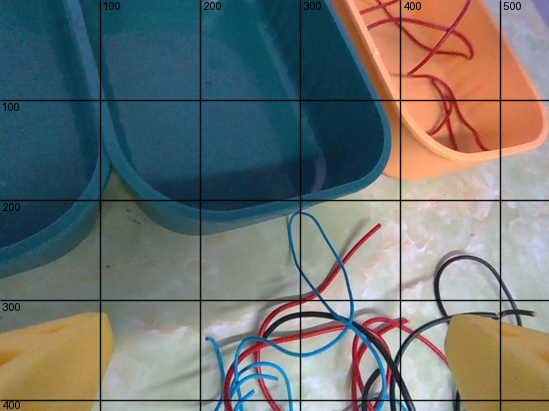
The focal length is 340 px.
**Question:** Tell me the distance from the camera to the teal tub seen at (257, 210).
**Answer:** About 0.158 metres.

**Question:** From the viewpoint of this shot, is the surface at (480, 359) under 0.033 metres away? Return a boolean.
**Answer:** False

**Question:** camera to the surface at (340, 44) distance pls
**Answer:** About 0.229 metres.

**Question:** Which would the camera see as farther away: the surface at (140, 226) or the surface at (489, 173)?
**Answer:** The surface at (489, 173).

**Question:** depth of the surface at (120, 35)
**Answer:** About 0.238 metres.

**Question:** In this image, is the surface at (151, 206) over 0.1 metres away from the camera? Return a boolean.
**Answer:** True

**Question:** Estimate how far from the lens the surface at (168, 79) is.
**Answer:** About 0.240 metres.

